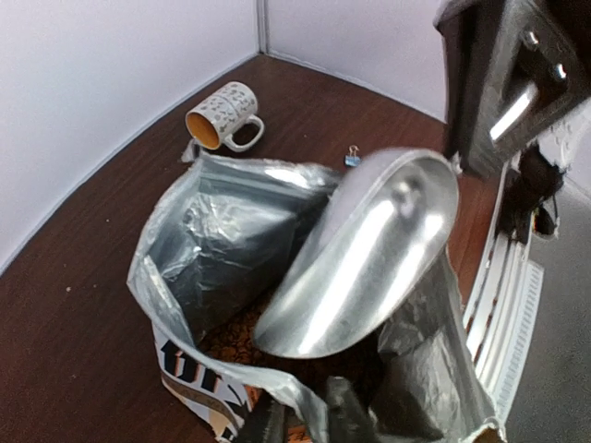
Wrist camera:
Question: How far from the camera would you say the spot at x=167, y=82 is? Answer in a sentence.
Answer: The estimated depth of the spot at x=167, y=82 from the camera is 614 millimeters.

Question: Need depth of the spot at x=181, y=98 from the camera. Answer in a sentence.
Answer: Seen from the camera, the spot at x=181, y=98 lies at a depth of 667 millimeters.

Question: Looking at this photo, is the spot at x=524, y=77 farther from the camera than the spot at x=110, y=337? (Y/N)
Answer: N

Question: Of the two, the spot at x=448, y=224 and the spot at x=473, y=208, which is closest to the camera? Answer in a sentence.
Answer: Comparing the spot at x=448, y=224 and the spot at x=473, y=208, the smaller distance from the camera belongs to the spot at x=448, y=224.

